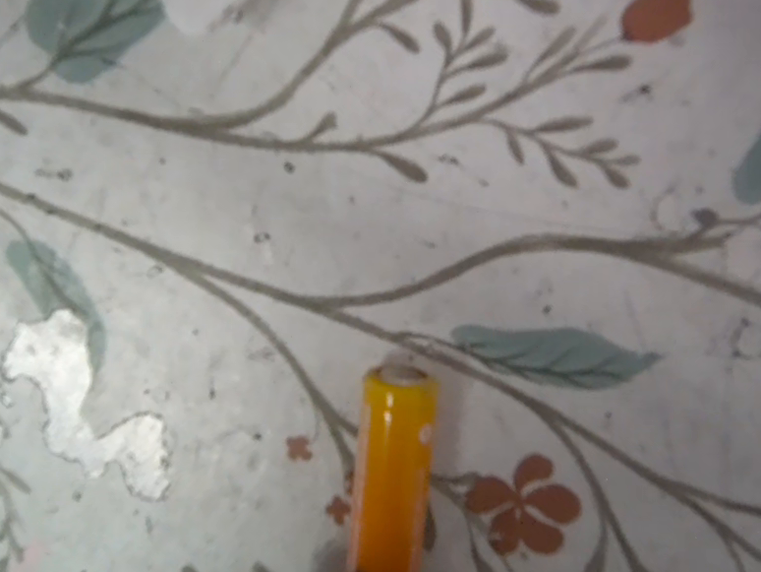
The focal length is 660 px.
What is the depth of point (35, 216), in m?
0.095
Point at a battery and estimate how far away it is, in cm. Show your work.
Position in the image: (391, 520)
Edges: (350, 531), (424, 538)
Apparent size = √((424 − 350)² + (538 − 531)²) = 74 px
True size ≈ 1.0 cm
Distance = focal length × true size / apparent size = 660 × 1.0 / 74 = 8.9 cm
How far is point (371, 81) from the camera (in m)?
0.091
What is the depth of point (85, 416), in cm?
9.8
